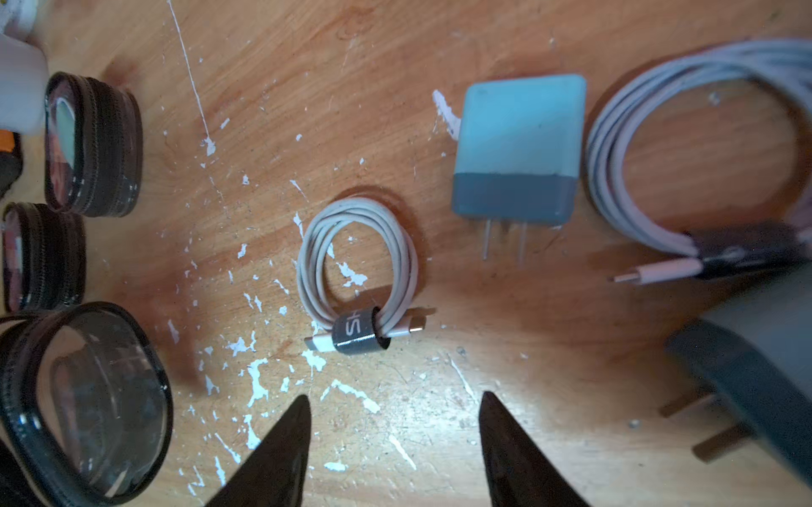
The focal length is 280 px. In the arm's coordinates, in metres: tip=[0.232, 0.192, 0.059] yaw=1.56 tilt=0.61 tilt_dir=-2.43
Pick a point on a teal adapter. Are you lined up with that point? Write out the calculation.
Teal adapter: at (518, 145)
Where the gripper would land if lowered straight down: (440, 357)
Error right in the image ≈ 0.035 m
Error up in the image ≈ 0.084 m
Image right, in the arm's axes = (cos(yaw), sin(yaw)) = (cos(1.56), sin(1.56)) = (0.011, 1.000)
Image up, in the arm's axes = (-sin(yaw), cos(yaw)) = (-1.000, 0.011)
Move = error right · image right + error up · image up = 0.035 · (0.011, 1.000) + 0.084 · (-1.000, 0.011) = (-0.084, 0.036) m
Target = tip + move = (0.232, 0.192) + (-0.084, 0.036) = (0.148, 0.228) m
Distance to move = √((-0.084)² + 0.036²) = 0.091 m
Lined up (within 0.02 m)? 0.091 ≥ 0.02, so no
